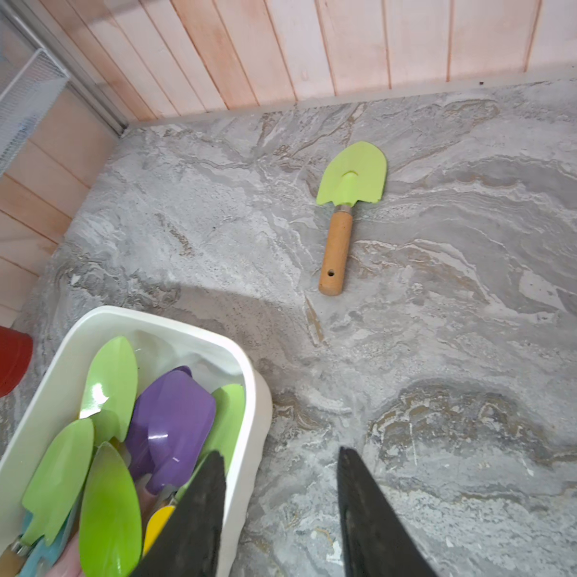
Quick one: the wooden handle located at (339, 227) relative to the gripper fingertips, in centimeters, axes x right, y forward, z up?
[5.4, 22.5, 10.4]
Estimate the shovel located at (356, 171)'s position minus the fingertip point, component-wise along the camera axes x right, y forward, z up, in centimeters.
[7.8, 25.9, 16.7]
